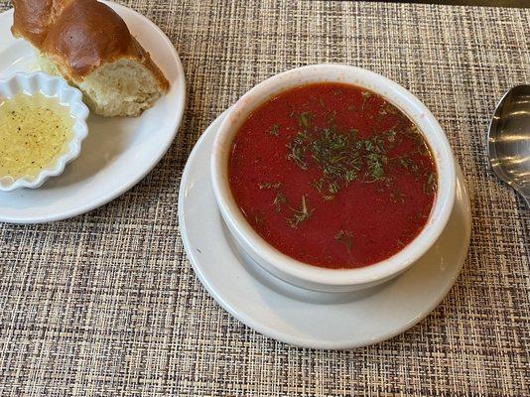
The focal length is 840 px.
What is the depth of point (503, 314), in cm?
46.1
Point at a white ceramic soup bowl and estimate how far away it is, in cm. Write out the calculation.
Pixel: (289, 263)
Edges: (211, 166), (454, 198)
Size in pixels = √((454 - 211)² + (198 - 166)²) = 245 px
Real size ≈ 12.2 cm
Distance from the camera = focal length · real size / size in pixels = 840 · 12.2 / 245 = 41.8 cm
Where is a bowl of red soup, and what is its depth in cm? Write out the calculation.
Pixel: (332, 178)
Edges: (213, 146), (452, 207)
Size in pixels = √((452 - 213)² + (207 - 146)²) = 247 px
Real size ≈ 12.6 cm
Distance from the camera = focal length · real size / size in pixels = 840 · 12.6 / 247 = 42.9 cm
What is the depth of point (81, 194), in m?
0.488
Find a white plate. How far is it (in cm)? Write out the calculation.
Pixel: (306, 305)
Edges: (185, 245), (435, 305)
Size in pixels = √((435 - 185)² + (305 - 245)²) = 257 px
Real size ≈ 13.5 cm
Distance from the camera = focal length · real size / size in pixels = 840 · 13.5 / 257 = 44.1 cm
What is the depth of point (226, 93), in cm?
54.1
